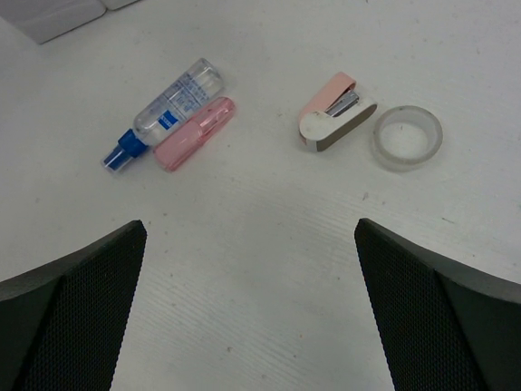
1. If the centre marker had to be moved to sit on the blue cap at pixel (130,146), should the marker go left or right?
left
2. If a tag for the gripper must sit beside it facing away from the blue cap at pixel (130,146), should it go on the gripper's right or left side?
right
